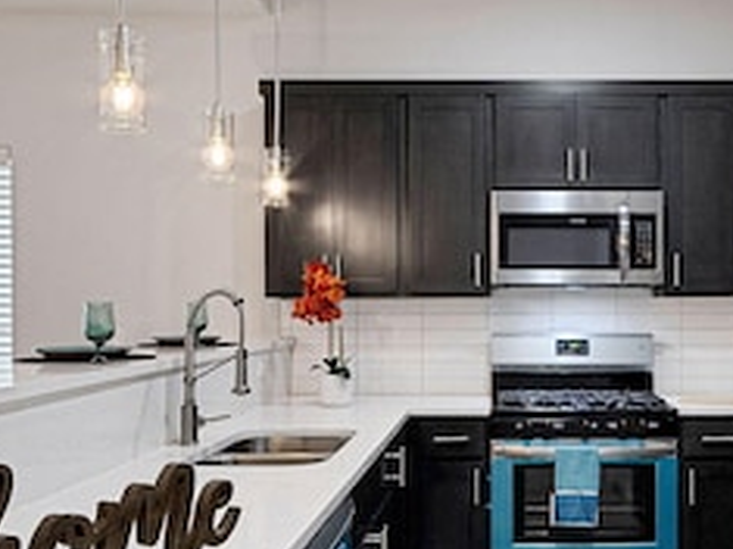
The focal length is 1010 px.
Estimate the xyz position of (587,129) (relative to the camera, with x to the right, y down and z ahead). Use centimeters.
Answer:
(102, -66, 452)

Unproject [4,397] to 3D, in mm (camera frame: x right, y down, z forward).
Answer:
(-709, 249, 2179)

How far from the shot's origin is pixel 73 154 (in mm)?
5029

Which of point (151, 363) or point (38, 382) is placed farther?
point (151, 363)

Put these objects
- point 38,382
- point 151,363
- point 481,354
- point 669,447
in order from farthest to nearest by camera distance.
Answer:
1. point 481,354
2. point 669,447
3. point 151,363
4. point 38,382

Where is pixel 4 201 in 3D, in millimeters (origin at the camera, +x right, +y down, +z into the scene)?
(-1654, -342, 5093)

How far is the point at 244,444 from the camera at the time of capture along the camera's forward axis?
360cm

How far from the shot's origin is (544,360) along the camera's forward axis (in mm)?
4779

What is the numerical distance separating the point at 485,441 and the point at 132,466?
70.9 inches

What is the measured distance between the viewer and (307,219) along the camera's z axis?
15.4ft

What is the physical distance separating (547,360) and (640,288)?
0.57 meters

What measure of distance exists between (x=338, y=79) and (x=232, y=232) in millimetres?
884

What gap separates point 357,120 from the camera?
467cm

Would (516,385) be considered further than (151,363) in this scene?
Yes

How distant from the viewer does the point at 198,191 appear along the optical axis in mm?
4997

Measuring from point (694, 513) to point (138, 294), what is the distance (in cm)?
274

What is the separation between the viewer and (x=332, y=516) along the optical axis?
2.53m

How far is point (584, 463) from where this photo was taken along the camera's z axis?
4145 millimetres

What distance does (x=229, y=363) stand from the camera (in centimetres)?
384

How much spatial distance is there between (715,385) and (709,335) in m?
0.25

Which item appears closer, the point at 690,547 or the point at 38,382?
the point at 38,382

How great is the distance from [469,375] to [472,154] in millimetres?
1076

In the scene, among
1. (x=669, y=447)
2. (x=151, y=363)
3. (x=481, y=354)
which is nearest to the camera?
(x=151, y=363)
